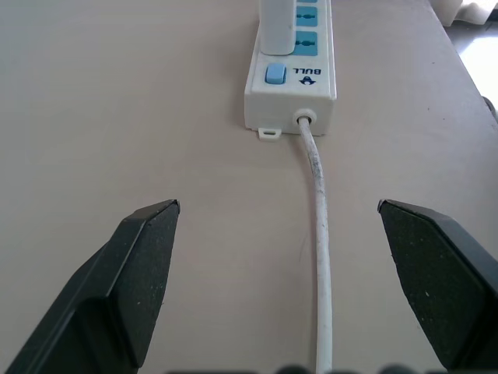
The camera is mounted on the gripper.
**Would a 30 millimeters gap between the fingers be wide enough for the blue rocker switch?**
yes

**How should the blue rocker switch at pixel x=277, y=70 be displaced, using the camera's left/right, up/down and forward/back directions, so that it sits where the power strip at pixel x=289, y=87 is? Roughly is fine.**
right by 7 millimeters, down by 13 millimeters and back by 6 millimeters

